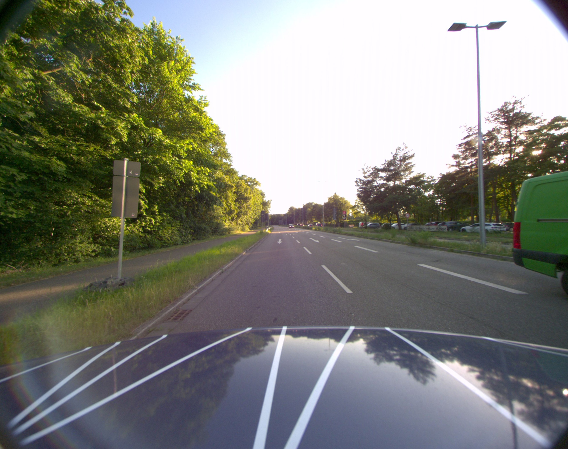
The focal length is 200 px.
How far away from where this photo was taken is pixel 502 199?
181 inches

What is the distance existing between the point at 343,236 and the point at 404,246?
10.1 metres

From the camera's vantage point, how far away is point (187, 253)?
36.8 ft

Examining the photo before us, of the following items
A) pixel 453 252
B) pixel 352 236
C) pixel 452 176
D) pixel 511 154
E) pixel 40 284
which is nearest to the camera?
pixel 40 284

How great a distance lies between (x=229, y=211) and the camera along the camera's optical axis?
89.0 feet

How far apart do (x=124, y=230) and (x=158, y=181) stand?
2841mm

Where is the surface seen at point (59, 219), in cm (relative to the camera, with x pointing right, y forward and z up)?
(-815, 721, 25)

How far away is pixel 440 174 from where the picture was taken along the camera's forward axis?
141 feet

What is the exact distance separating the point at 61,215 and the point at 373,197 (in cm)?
3803

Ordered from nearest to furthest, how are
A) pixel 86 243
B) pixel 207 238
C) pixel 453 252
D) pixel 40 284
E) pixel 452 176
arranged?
pixel 40 284 < pixel 86 243 < pixel 453 252 < pixel 207 238 < pixel 452 176

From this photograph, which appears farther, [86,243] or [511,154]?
[511,154]

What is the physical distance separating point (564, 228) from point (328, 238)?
56.6 ft

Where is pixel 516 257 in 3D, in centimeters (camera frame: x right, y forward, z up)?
(496, 427, -65)

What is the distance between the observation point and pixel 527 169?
27.8 m

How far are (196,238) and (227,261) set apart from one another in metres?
11.2

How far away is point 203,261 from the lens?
8.19m

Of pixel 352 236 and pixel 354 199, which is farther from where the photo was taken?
pixel 354 199

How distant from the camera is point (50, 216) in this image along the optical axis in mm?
6540

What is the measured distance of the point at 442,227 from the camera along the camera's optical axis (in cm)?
3004

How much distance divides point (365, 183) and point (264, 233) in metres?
20.4

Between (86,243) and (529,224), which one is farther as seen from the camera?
(86,243)

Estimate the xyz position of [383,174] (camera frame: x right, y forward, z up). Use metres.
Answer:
(18.21, 36.99, 9.67)

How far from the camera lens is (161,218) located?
39.5 feet
